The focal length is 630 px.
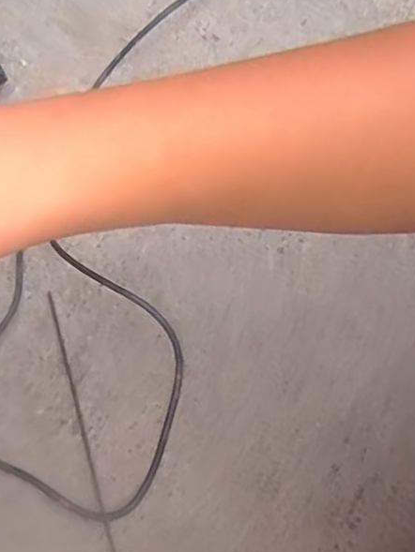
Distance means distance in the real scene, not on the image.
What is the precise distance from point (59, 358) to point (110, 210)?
398 millimetres

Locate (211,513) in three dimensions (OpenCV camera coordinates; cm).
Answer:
(0.3, 19.8, 54.4)

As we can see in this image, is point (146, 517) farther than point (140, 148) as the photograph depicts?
Yes

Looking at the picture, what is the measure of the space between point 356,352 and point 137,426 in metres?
0.209

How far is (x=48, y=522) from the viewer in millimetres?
541

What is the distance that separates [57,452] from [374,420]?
28.0 cm

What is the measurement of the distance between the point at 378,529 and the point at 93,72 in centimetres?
52.0

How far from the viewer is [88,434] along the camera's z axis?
564 mm

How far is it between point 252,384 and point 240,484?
84mm

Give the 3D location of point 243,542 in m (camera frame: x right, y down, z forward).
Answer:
(0.029, 0.218, 0.537)

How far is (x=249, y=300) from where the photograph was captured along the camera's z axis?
599mm

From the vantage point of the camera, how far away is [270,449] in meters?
0.562

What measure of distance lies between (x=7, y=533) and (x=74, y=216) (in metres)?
0.427

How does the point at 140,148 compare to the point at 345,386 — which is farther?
the point at 345,386

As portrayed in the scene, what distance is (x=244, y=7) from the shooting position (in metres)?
0.712

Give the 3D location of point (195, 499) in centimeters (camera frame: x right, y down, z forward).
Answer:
(-1.1, 18.8, 54.7)

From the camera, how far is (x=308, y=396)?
57.7 cm

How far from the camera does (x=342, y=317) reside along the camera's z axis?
59.7cm

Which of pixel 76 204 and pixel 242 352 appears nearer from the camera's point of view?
pixel 76 204

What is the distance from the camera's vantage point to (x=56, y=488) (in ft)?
1.793

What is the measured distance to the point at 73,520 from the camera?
1.772 feet
